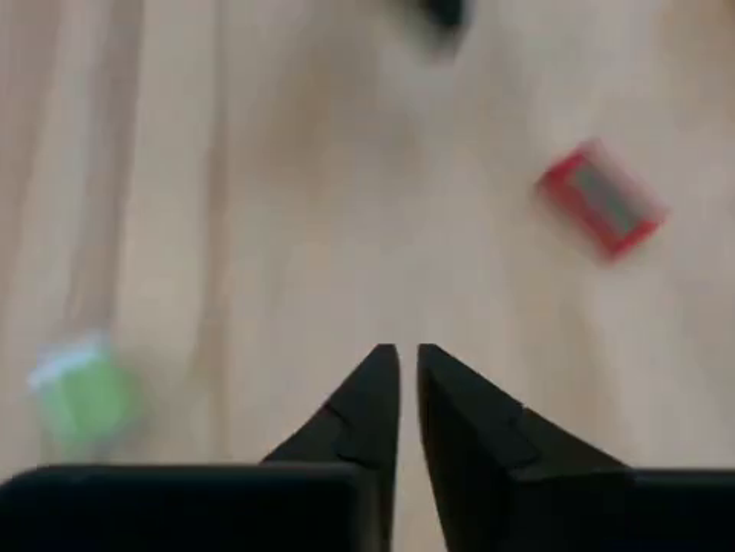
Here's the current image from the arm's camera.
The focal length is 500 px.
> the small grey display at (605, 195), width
Approximately 6.3 cm.
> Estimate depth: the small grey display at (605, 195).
I'd say 28.1 cm.
